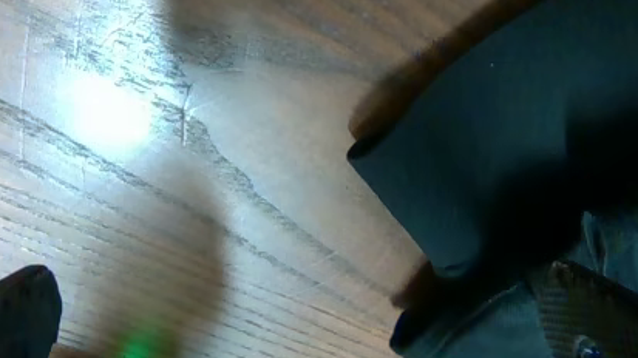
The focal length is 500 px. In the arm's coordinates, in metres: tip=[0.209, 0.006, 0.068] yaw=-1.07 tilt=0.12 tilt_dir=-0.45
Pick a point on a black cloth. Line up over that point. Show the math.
Black cloth: at (590, 148)
Where the gripper would land: (273, 118)
Offset right in the picture ≈ 0.114 m
Offset up in the picture ≈ -0.011 m
Picture right, in the arm's axes = (cos(yaw), sin(yaw)) = (cos(-1.07), sin(-1.07)) = (0.480, -0.877)
Picture up, in the arm's axes = (-sin(yaw), cos(yaw)) = (0.877, 0.480)
Move = offset right × picture right + offset up × picture up = 0.114 × (0.480, -0.877) + (-0.011) × (0.877, 0.480) = (0.045, -0.105) m
Goal = tip + move = (0.209, 0.006) + (0.045, -0.105) = (0.254, -0.099) m
Distance to move = √(0.045² + (-0.105)²) = 0.114 m
Lined up before the move (within 0.02 m)? 0.114 ≥ 0.02, so no
